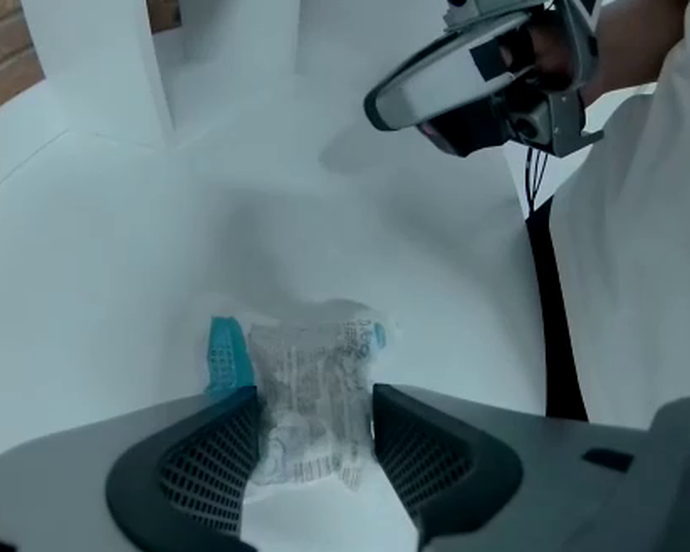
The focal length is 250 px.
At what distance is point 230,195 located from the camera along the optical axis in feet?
0.56

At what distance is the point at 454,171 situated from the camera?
25.9 cm

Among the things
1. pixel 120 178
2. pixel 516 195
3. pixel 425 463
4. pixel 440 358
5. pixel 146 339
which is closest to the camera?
pixel 425 463

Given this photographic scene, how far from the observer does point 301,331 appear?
115 mm

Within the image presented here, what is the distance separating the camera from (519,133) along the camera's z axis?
15.9 centimetres

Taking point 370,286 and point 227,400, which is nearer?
point 227,400

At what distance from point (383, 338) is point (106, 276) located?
0.566 ft

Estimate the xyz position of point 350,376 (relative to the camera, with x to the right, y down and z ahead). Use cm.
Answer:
(0.3, 4.3, 10.5)

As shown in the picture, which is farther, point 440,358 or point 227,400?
point 440,358

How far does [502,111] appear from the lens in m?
0.15

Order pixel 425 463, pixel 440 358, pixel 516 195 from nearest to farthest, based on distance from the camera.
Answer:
1. pixel 425 463
2. pixel 440 358
3. pixel 516 195

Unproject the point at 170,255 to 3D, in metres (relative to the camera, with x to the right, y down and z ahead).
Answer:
(-0.108, -0.012, 0.137)

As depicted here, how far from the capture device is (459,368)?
14.0cm

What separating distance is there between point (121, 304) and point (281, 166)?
0.16 m

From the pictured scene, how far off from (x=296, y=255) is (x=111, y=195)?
0.539 feet

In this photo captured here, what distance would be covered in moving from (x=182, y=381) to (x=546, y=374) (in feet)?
0.73

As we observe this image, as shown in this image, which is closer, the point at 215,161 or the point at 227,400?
the point at 227,400

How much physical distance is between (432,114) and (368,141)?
0.476ft

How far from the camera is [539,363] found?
0.501 feet

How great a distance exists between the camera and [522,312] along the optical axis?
0.17 metres

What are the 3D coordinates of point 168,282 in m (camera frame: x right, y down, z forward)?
(-0.102, 0.005, 0.128)

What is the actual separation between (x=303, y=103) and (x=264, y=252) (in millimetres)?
246

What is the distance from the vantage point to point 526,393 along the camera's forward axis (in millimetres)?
139
